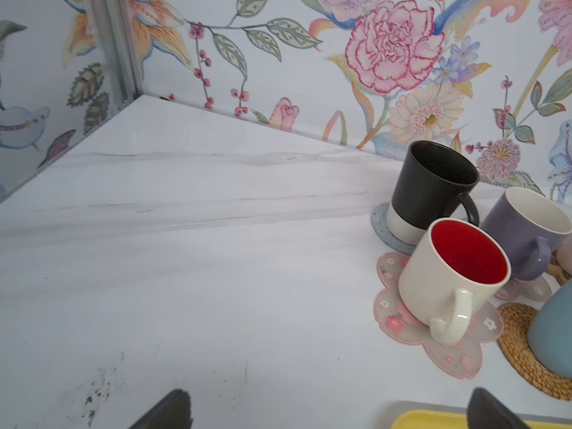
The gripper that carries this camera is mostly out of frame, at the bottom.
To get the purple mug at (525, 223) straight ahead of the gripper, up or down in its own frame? down
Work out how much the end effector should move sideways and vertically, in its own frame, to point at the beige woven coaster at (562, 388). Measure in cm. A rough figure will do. right 25 cm, down 17 cm
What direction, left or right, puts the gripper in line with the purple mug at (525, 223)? right
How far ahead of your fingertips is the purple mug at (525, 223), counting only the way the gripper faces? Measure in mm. ~254 mm
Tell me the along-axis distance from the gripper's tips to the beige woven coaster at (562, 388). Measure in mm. ~140 mm
